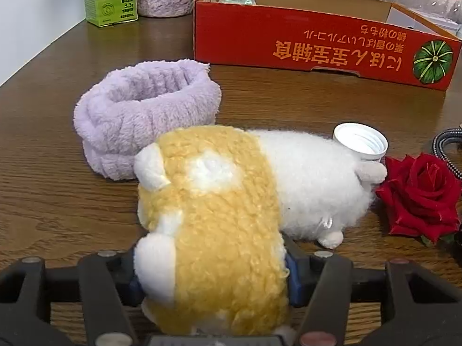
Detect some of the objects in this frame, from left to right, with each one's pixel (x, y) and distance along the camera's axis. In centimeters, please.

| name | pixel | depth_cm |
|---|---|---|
| purple fluffy headband | [124, 112] | 17.8 |
| white plush toy | [216, 203] | 12.1 |
| white bottle cap | [366, 142] | 23.0 |

